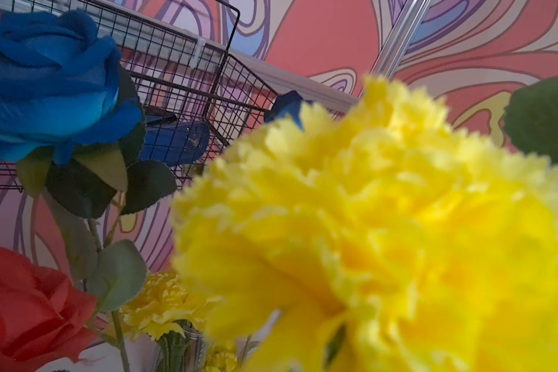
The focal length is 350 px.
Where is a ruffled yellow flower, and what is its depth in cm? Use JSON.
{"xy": [152, 315], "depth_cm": 20.1}
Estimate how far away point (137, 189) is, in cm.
17.6
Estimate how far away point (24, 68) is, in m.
0.13
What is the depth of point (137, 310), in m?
0.20
